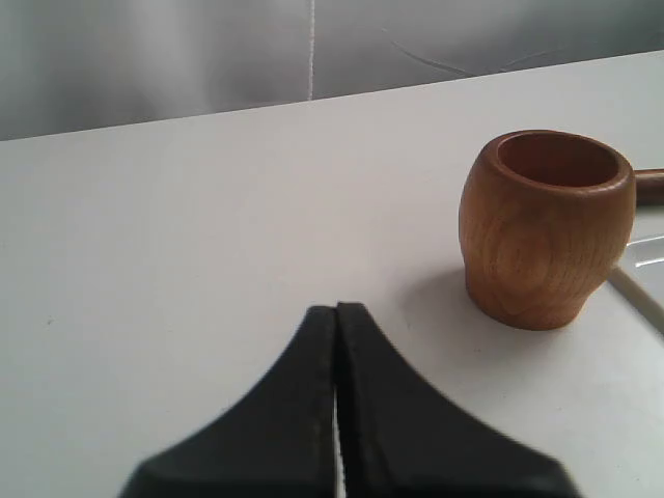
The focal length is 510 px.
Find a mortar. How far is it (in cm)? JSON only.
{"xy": [545, 228], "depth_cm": 27.4}
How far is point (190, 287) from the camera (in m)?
0.40
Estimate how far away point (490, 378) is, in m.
0.31
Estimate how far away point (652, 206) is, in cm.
42.8
